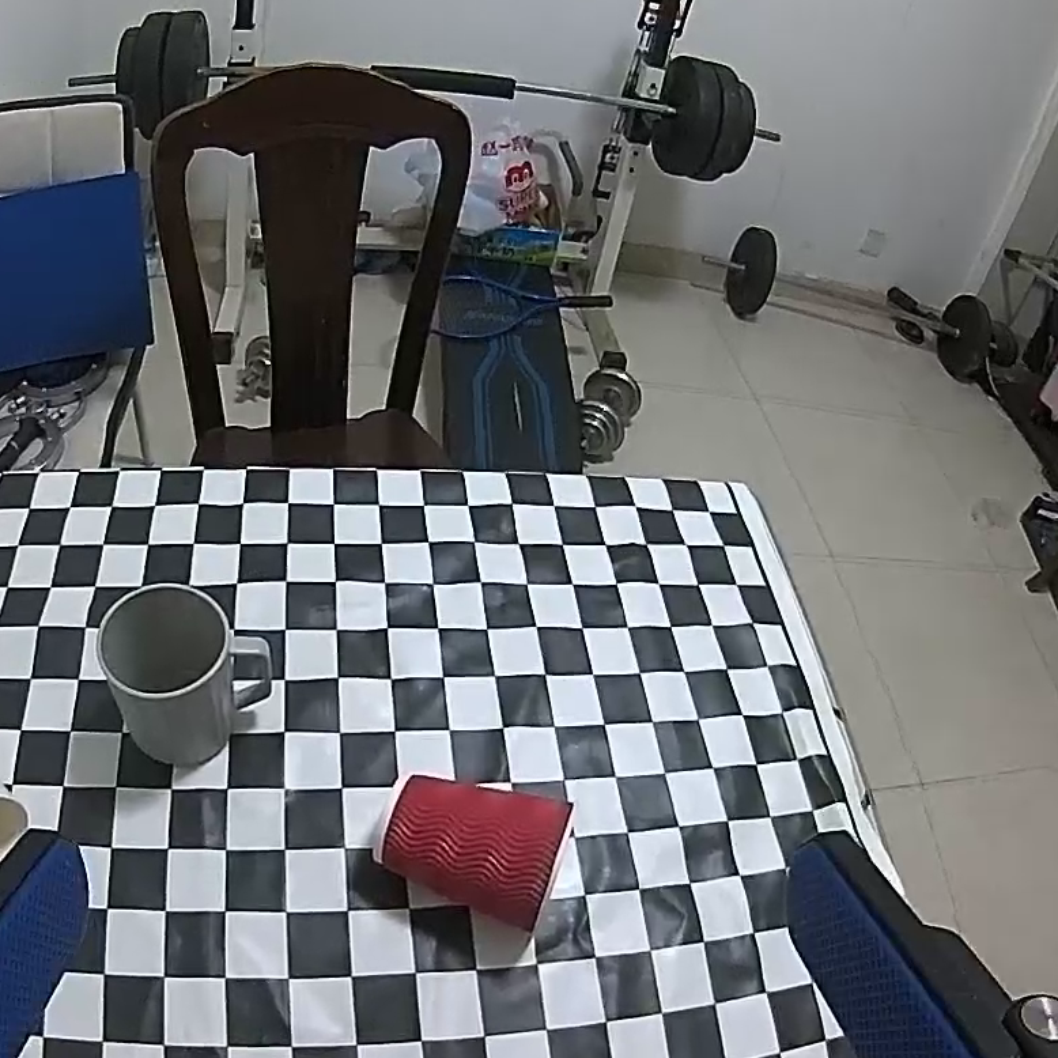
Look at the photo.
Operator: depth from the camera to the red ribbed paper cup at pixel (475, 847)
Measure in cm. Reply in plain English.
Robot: From the viewpoint of this photo, the red ribbed paper cup at pixel (475, 847) is 47.6 cm away.
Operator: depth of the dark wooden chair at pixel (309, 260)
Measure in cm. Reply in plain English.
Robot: From the viewpoint of this photo, the dark wooden chair at pixel (309, 260) is 109.0 cm away.
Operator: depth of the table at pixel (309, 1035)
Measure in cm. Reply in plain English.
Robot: From the viewpoint of this photo, the table at pixel (309, 1035) is 45.8 cm away.
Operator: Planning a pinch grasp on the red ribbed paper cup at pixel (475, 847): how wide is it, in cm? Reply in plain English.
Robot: The real width of the red ribbed paper cup at pixel (475, 847) is roughly 10.4 cm.
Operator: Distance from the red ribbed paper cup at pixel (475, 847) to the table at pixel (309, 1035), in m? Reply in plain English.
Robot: Between the table at pixel (309, 1035) and the red ribbed paper cup at pixel (475, 847), the distance is 0.158 m.
